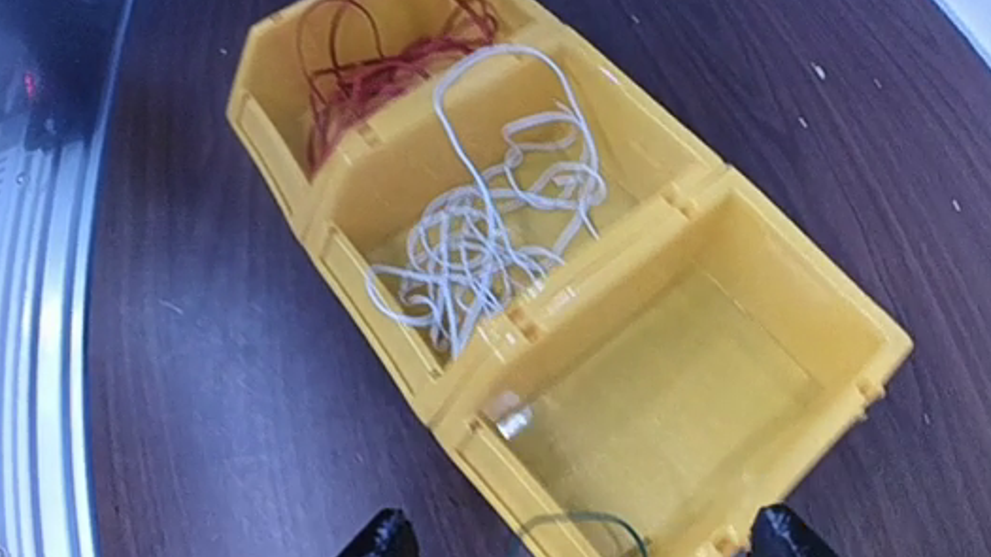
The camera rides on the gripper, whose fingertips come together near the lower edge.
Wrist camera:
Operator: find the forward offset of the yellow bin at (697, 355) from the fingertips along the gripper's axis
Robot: 202 mm from the fingertips.
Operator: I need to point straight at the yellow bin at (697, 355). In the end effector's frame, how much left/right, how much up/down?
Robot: It's 62 mm to the right and 117 mm down.
